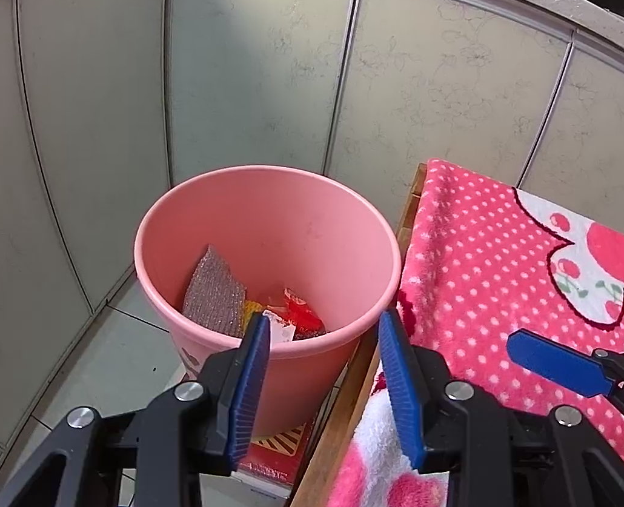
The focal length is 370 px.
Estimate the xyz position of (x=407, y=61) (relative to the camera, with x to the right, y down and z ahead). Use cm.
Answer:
(16.3, -32.7, 56.3)

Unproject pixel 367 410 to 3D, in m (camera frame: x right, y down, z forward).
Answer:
(0.030, 0.087, 0.192)

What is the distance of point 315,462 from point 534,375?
0.176 meters

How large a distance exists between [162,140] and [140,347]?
1.484 ft

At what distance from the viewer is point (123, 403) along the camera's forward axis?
0.605m

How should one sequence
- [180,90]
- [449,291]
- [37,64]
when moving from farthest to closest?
[180,90] > [37,64] > [449,291]

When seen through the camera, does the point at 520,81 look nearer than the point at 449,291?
No

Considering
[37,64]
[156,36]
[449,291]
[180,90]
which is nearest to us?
[449,291]

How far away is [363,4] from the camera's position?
517mm

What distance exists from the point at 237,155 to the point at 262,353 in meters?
0.719

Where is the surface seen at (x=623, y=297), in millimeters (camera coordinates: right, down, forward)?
(337, 56, 299)

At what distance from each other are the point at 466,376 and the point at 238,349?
0.599 ft

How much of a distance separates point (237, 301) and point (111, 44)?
48.0cm

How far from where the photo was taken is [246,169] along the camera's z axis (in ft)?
1.211

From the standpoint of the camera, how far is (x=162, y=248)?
0.315 meters

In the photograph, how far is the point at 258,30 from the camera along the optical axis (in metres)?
0.586

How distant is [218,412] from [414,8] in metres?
0.637

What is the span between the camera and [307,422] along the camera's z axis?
41.1 cm

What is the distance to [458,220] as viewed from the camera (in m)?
0.353

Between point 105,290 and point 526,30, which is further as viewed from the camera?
point 105,290

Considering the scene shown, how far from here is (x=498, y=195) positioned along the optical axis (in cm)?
39.0

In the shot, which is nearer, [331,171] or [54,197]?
[54,197]

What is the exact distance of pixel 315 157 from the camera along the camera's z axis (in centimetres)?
72.9
